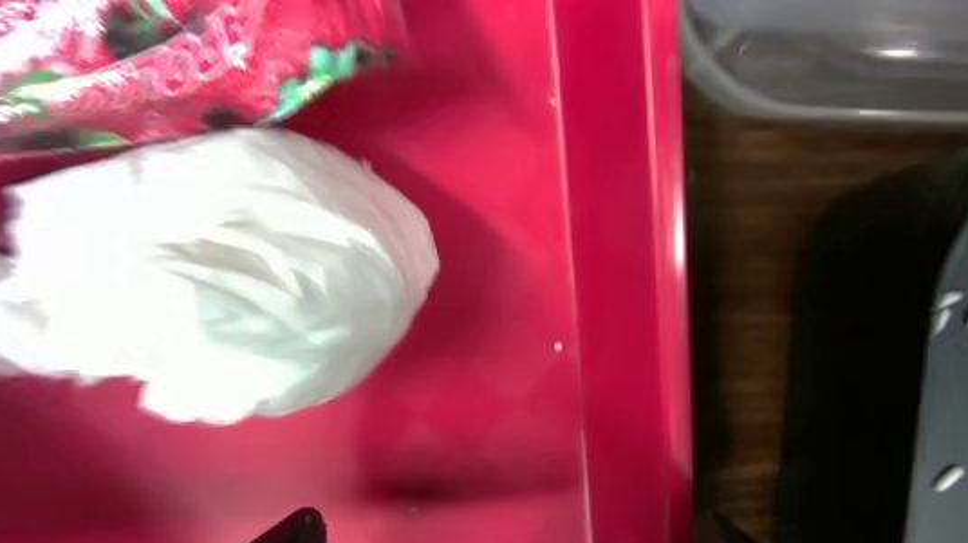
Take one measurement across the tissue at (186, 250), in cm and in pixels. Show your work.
Physical span ≈ 3.8 cm
Edge pixels: (186, 139), (186, 421)
Span in the image = 421 - 139 = 282 px
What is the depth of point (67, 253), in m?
0.075
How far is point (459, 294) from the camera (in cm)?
10.5
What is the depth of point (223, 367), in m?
0.075
